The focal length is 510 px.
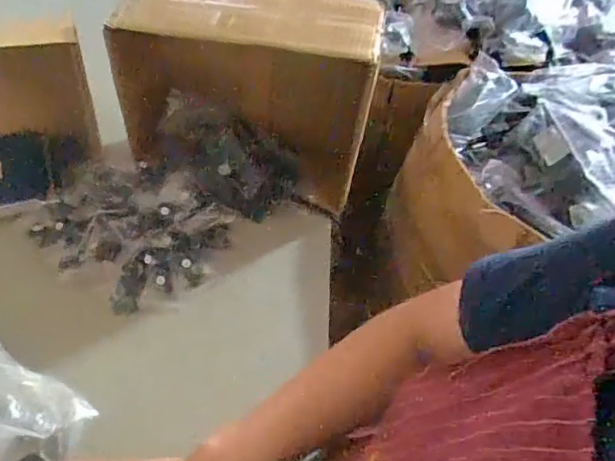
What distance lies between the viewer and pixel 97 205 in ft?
2.114

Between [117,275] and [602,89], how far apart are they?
2.372ft

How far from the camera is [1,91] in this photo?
0.617m

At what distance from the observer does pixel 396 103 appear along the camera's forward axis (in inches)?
36.38

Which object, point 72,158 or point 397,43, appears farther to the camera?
point 397,43

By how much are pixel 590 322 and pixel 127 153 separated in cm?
60.8

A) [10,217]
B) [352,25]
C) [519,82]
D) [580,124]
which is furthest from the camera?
[519,82]

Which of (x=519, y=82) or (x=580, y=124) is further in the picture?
(x=519, y=82)

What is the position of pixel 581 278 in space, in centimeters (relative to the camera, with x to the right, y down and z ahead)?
(15.1, 2.6, 31.7)

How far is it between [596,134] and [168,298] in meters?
0.576

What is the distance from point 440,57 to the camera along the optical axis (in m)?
0.884

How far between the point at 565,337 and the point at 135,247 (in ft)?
1.600

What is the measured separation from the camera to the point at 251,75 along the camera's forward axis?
23.36 inches

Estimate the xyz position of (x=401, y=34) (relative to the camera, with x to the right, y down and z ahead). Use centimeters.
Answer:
(15.2, -33.0, 87.9)

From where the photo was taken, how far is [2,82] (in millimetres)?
602

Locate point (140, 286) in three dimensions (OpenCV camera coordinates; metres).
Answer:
(-0.199, 0.066, 0.584)

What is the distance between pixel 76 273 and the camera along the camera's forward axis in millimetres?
601

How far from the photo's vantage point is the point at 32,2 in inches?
52.97

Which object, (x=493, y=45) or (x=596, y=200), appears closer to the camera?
(x=596, y=200)

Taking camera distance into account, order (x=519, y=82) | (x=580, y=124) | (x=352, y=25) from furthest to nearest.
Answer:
(x=519, y=82) > (x=580, y=124) > (x=352, y=25)

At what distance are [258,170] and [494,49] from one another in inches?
18.09

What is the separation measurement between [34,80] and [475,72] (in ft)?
2.057

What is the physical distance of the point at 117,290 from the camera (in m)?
0.571
